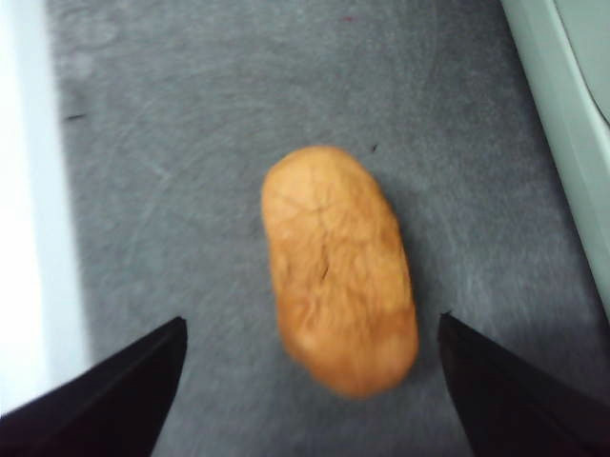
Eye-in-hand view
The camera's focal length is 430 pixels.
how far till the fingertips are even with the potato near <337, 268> 2.7 cm
